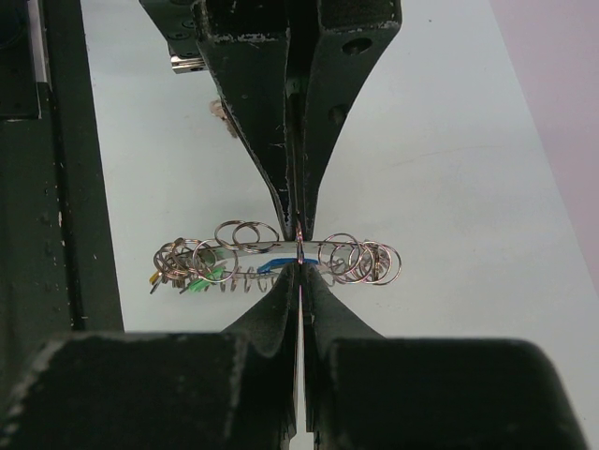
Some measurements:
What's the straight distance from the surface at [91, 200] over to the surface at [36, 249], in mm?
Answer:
Looks like 69 mm.
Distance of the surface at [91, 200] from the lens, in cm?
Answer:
The depth is 38 cm.
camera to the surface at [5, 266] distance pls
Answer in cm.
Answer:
That's 33 cm.
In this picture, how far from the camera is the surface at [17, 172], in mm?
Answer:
About 353 mm from the camera.
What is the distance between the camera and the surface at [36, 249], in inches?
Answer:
It's roughly 13 in from the lens.
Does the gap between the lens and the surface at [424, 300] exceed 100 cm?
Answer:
nope
